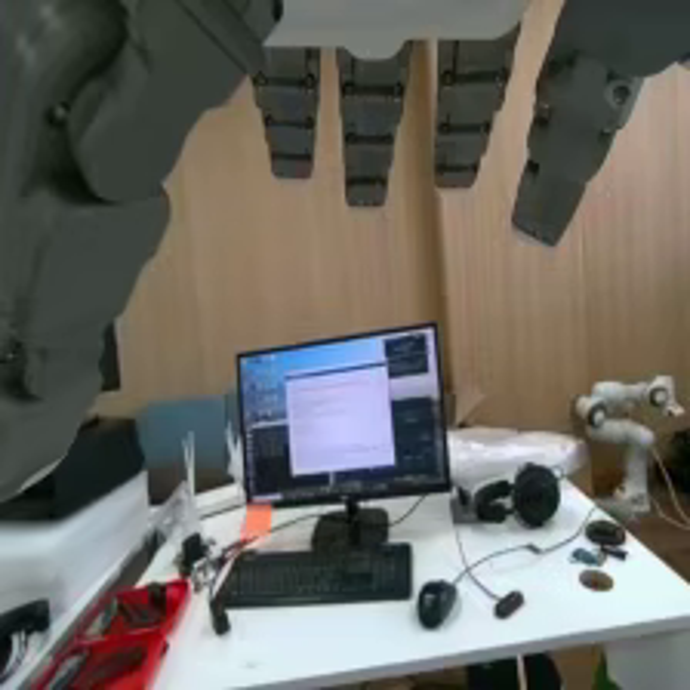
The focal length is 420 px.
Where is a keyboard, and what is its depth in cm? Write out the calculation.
Position in the image: (383, 574)
Edges: (225, 581), (410, 572)
Size in pixels = sqrt((410 - 225)^2 + (581 - 572)^2) = 185 px
True size: about 42.3 cm
Distance from the camera = focal length * true size / size in pixels = 420 * 42.3 / 185 = 96.0 cm
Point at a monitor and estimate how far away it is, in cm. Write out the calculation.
Position in the image: (358, 417)
Edges: (240, 425), (443, 408)
Size in pixels = sqrt((443 - 240)^2 + (425 - 408)^2) = 204 px
True size: about 52.9 cm
Distance from the camera = focal length * true size / size in pixels = 420 * 52.9 / 204 = 108.9 cm
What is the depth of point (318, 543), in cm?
105.9
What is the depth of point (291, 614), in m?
0.86
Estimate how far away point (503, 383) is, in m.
2.55
